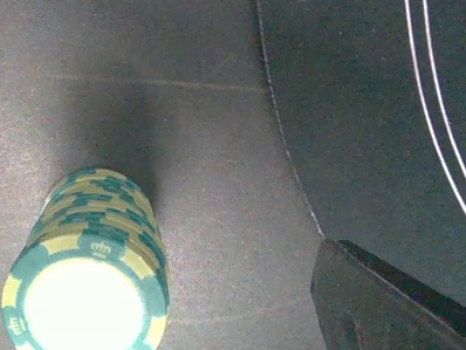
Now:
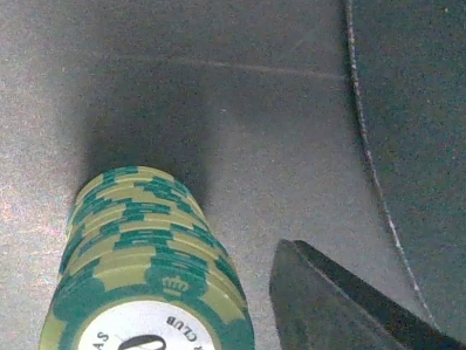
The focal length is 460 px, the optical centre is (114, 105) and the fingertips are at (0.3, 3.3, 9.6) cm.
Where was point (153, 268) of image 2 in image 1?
[84, 237]
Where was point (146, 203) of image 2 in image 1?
[93, 194]
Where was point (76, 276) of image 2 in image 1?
[29, 246]
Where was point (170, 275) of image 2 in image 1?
[96, 242]
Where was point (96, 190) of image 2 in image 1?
[61, 188]
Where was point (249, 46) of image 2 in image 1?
[183, 66]
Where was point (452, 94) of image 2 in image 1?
[354, 100]
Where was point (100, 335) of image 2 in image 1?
[44, 287]
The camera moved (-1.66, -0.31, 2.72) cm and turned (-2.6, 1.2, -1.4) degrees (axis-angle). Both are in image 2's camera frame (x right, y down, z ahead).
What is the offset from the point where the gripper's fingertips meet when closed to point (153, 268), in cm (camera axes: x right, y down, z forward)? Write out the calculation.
In image 1: (84, 237)
Lens distortion: small
With the camera's turn undone = (84, 237) rotated by (2.6, -1.2, 1.4) degrees = (72, 214)
Parallax in x = 72 - 153 = -81 px
Pixels from centre = 72 - 114 = -42 px
Depth = (focal length * move right - pixels from centre * move ahead) / parallax = (460 * (-1.66) - (-42) * 2.72) / (-81) = (-763.6 - (-114.24)) / (-81) = -649.36 / (-81) = 8.0 cm
Right of the camera = (x - centre x) * depth / focal length = (153 - 114) * 8.0 / 460 = 0.7 cm
Down from the camera = (y - centre y) * depth / focal length = (268 - 105) * 8.0 / 460 = 2.8 cm
Offset = (right, down, depth) - fingertips = (0.7, 2.8, 8.0) - (0.3, 3.3, 9.6) = (0.4, -0.5, -1.6) cm
Between the fingers? maybe
